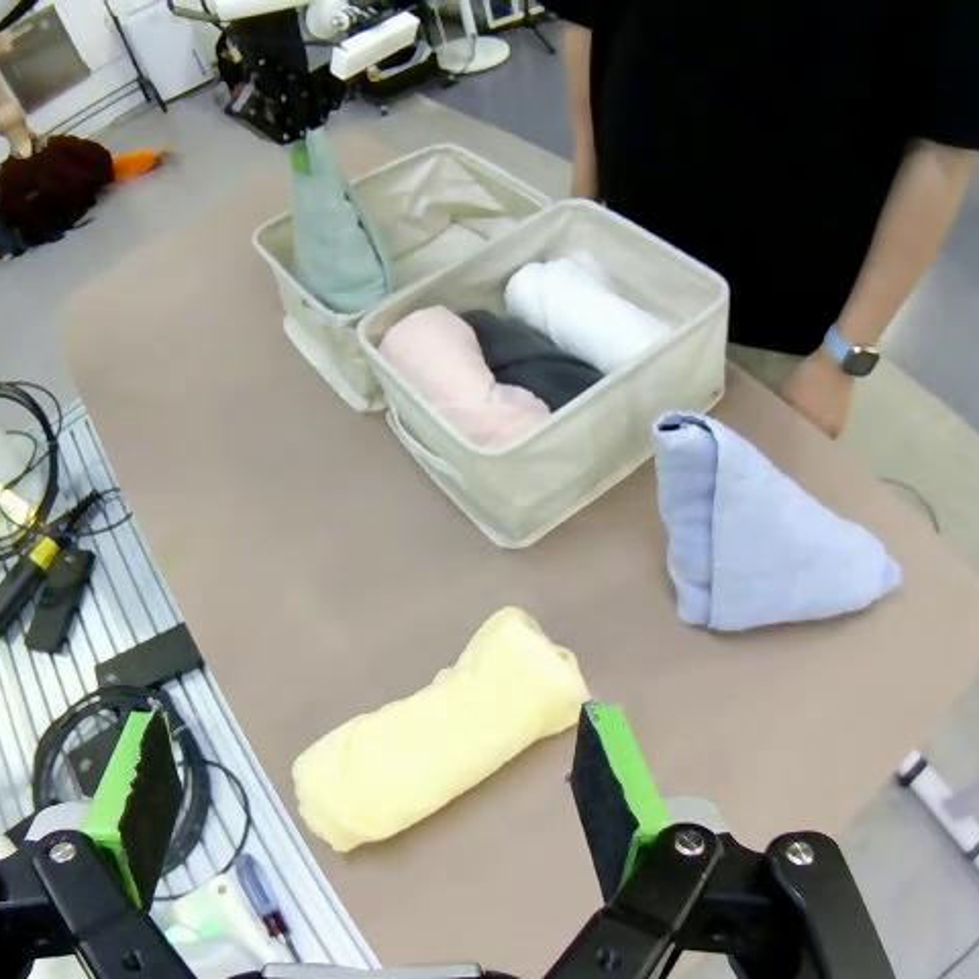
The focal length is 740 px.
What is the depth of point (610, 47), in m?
0.661
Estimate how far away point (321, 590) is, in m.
0.677
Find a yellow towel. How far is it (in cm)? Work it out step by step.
Position in the image: (374, 776)
Opposite edges: (311, 829), (562, 648)
Span in pixels = √((562 − 311)² + (829 − 648)²) = 309 px
Physical span ≈ 22.8 cm
Distance from the camera = focal length × physical span ÷ span in pixels = 740 × 22.8 ÷ 309 = 54.6 cm
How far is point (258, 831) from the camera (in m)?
0.705
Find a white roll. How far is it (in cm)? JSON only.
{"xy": [559, 296], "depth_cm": 69.8}
